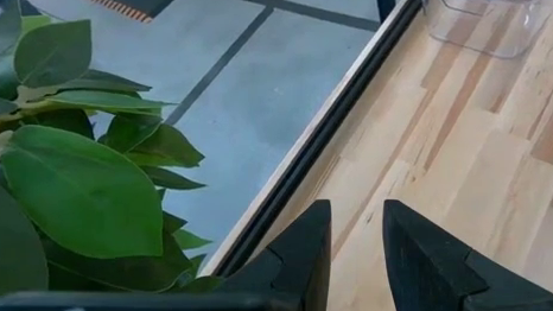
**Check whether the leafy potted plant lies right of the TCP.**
No.

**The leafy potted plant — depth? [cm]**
Around 9.4 cm.

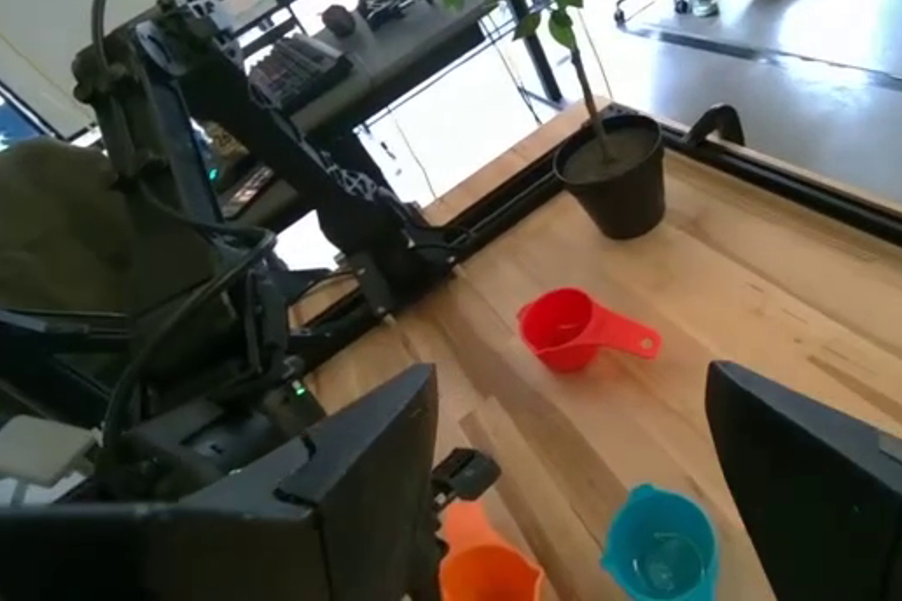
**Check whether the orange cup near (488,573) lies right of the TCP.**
No.

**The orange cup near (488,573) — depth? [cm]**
Around 40.0 cm.

